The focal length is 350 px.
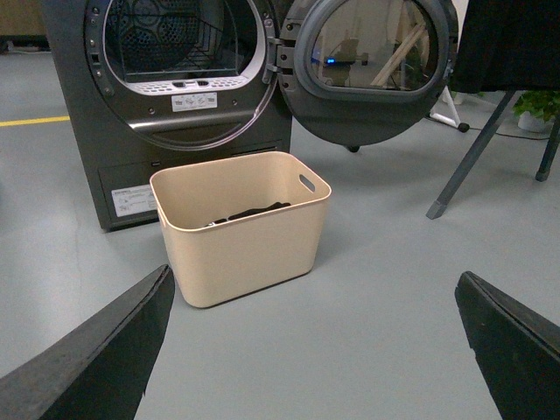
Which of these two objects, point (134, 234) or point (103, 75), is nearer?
point (103, 75)

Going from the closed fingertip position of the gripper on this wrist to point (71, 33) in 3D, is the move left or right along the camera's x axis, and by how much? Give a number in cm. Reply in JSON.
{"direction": "left", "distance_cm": 45.5}

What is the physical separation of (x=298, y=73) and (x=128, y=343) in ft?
3.10

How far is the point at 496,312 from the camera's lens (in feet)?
0.27

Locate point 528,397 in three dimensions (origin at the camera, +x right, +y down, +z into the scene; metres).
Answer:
(0.054, 0.040, 0.075)

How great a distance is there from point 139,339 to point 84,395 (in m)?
0.02

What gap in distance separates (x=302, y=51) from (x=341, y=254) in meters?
0.56

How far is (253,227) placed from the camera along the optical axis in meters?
0.71

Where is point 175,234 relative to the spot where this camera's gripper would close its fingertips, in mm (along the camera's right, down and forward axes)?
(-210, 18, 568)

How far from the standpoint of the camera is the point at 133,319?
7.7 centimetres

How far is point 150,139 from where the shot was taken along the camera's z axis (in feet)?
2.96

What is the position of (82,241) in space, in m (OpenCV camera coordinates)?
(-0.556, 0.073, 0.980)

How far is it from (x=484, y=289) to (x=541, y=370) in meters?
0.02

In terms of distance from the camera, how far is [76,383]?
6.0 centimetres

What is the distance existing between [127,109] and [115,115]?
3.1cm

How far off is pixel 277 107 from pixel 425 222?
2.050 feet

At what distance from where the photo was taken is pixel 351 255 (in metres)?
1.00

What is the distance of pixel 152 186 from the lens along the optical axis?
821mm

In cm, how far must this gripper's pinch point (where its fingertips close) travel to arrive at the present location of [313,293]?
77.6

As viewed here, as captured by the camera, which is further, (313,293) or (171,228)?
(313,293)

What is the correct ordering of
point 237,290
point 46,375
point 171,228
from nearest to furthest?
point 46,375 → point 171,228 → point 237,290

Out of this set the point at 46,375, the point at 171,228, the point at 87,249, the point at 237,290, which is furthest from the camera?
the point at 87,249

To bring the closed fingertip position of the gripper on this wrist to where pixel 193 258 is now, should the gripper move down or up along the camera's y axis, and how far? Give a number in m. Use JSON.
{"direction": "down", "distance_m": 0.068}

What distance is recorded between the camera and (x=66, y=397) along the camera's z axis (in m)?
0.06

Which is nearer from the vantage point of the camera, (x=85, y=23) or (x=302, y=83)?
(x=85, y=23)

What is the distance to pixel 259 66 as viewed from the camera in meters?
0.94

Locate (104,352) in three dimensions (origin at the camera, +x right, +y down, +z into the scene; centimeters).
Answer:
(-3.4, 2.7, 6.8)
